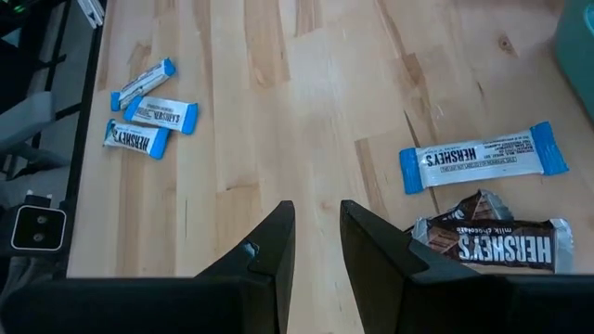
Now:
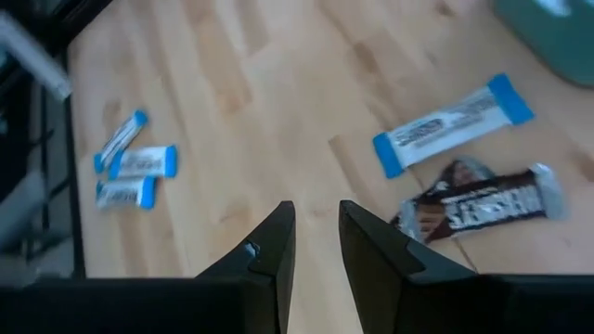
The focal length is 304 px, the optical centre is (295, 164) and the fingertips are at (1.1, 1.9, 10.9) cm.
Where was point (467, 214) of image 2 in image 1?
[479, 248]
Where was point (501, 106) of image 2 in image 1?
[538, 153]
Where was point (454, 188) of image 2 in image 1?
[469, 220]
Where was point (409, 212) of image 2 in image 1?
[421, 231]
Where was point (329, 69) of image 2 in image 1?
[374, 71]
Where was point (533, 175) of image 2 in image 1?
[551, 228]
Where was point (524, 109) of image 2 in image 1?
[560, 161]
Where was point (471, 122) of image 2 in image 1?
[504, 161]
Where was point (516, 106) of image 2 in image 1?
[552, 156]
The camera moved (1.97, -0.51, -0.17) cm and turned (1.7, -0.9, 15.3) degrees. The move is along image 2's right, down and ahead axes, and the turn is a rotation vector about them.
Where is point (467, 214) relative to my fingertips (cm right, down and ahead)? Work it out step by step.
In image 1: (479, 248)
Lens distortion: small
Without the rotation = (479, 248) rotated by (-1.7, 0.9, -15.3) degrees = (504, 205)
Disparity in x = 504 - 467 = 37 px
Pixels from centre = 504 - 295 = 209 px
Depth = (focal length · move right - pixels from centre · move ahead) / disparity = (304 · 1.97 - 209 · (-0.17)) / 37 = (598.88 - (-35.53)) / 37 = 634.41 / 37 = 17.1 cm
Right of the camera = (x - centre x) · depth / focal length = (467 - 295) · 17.1 / 304 = 9.7 cm
Down from the camera = (y - centre y) · depth / focal length = (214 - 164) · 17.1 / 304 = 2.8 cm
From the fingertips = (right, down, depth) - fingertips = (9.7, 2.8, 17.1) - (1.1, 1.9, 10.9) = (8.6, 0.9, 6.2) cm
If I closed now, would that point be between the fingertips? no
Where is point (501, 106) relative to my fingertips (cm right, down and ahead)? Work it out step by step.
In image 1: (538, 153)
Lens distortion: small
Without the rotation = (538, 153) rotated by (-1.7, 0.9, -15.3) degrees = (534, 97)
Disparity in x = 534 - 501 = 33 px
Pixels from centre = 534 - 295 = 239 px
Depth = (focal length · move right - pixels from centre · move ahead) / disparity = (304 · 1.97 - 239 · (-0.17)) / 33 = (598.88 - (-40.63)) / 33 = 639.51 / 33 = 19.4 cm
Right of the camera ≈ 13.3 cm
Down from the camera ≈ -3.8 cm
From the fingertips = (right, down, depth) - fingertips = (13.3, -3.8, 19.4) - (1.1, 1.9, 10.9) = (12.2, -5.7, 8.5) cm
If I closed now, would that point be between the fingertips? no
